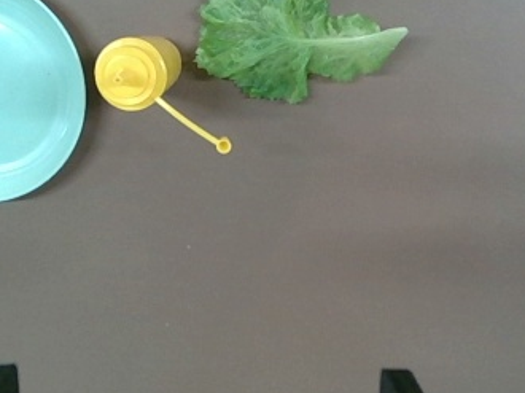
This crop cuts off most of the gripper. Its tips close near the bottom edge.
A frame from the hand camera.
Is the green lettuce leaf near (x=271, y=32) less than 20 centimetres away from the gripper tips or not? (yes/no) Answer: no
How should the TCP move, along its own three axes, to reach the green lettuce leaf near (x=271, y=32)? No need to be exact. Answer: The TCP reaches the green lettuce leaf near (x=271, y=32) after a tool-frame translation of 4 centimetres to the right, 12 centimetres up and 37 centimetres forward.
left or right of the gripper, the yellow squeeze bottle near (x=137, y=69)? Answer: I'd say left.
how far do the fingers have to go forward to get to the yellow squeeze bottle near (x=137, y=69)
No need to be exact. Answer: The yellow squeeze bottle near (x=137, y=69) is 24 centimetres ahead.
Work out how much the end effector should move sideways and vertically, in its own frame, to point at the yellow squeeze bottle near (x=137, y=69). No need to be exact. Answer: The in-plane displacement from the gripper axis to the yellow squeeze bottle near (x=137, y=69) amounts to 6 centimetres to the left and 9 centimetres up.
